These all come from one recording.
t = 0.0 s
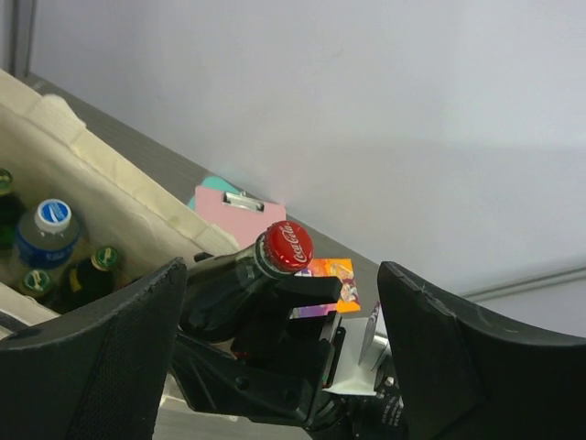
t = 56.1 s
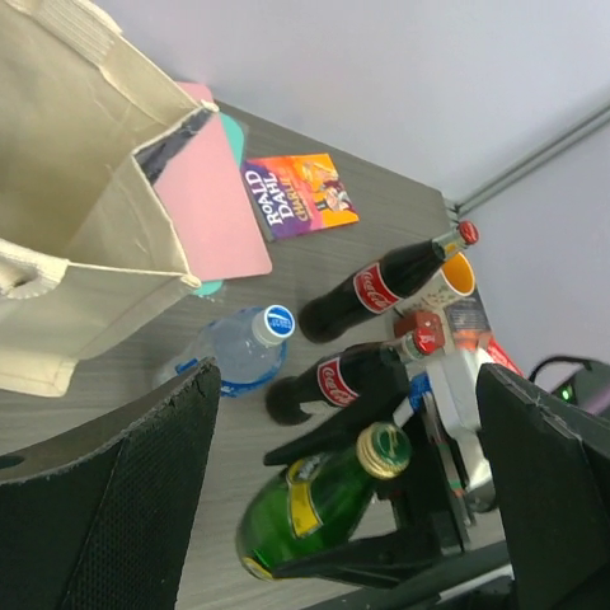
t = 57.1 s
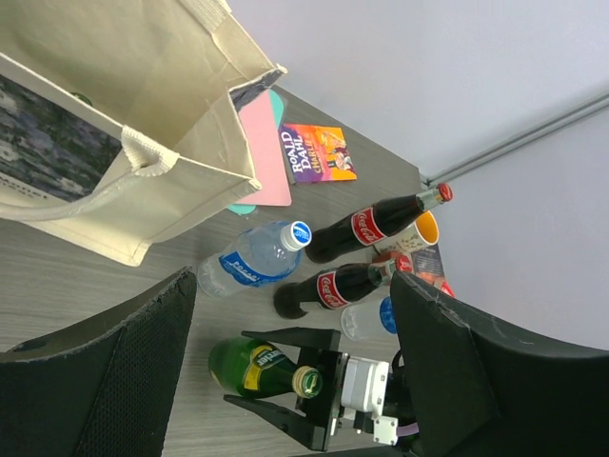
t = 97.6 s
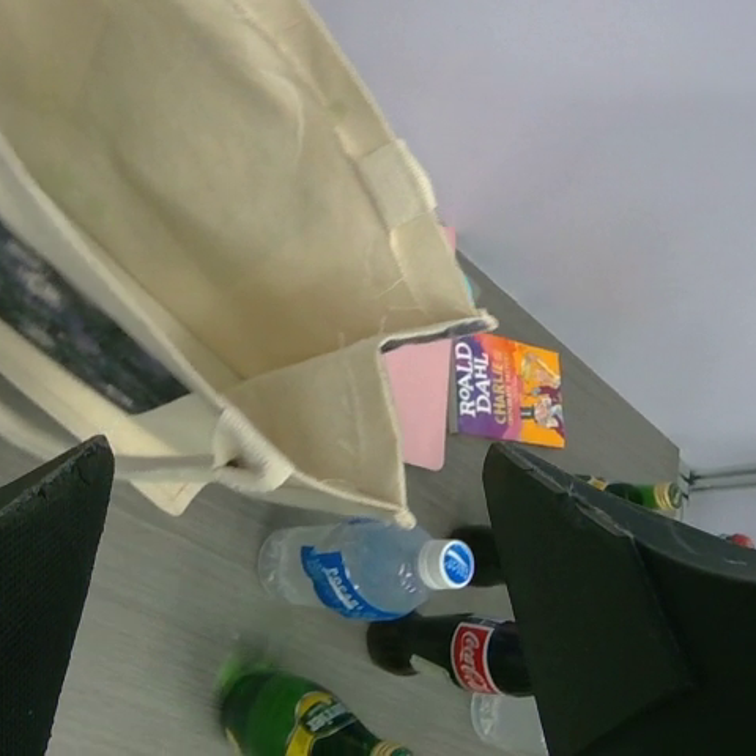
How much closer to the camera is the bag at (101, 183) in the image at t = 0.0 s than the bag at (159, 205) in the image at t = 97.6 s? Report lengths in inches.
3.9 in

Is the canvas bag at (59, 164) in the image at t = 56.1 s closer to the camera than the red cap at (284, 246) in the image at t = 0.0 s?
no

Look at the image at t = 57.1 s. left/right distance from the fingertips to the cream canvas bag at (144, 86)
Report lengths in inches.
left: 6.4 in

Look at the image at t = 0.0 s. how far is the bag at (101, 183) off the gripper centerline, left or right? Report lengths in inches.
left: 7.2 in

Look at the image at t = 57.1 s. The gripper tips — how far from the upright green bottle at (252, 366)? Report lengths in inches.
11.7 in

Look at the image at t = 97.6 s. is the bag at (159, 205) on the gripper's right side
no

